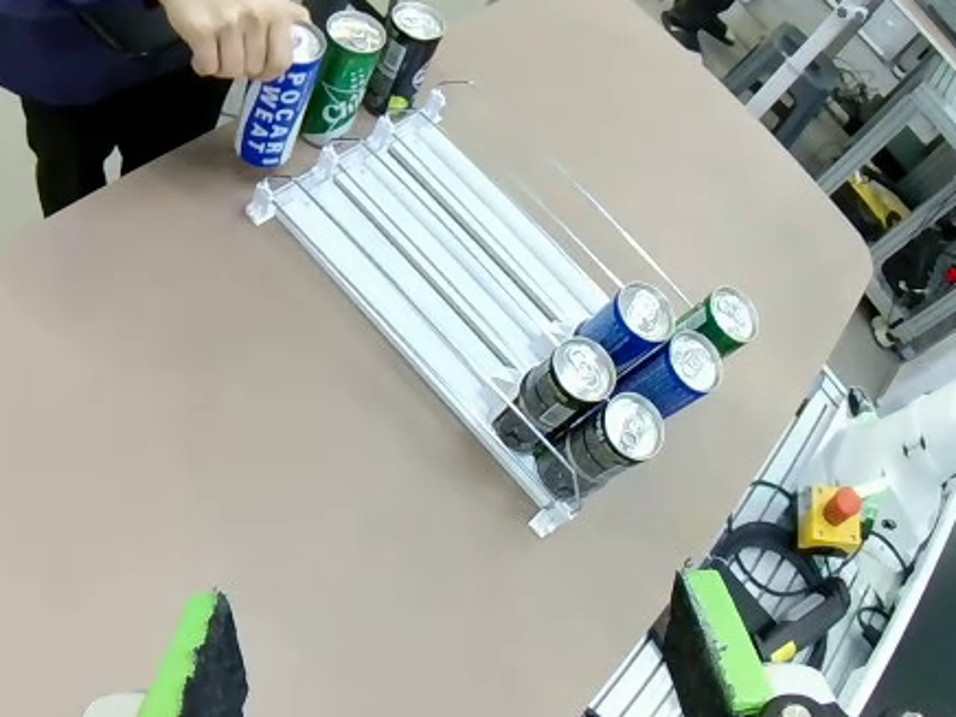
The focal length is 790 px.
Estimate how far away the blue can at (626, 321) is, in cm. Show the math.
True size ≈ 4.8 cm
Opposite edges: (610, 303), (652, 350)
Size in the image = √((652 - 610)² + (350 - 303)²) = 63 px
Depth = focal length × true size / size in the image = 790 × 4.8 / 63 = 60.2 cm
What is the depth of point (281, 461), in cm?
60.1
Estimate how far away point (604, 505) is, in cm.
67.3
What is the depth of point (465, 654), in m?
0.58
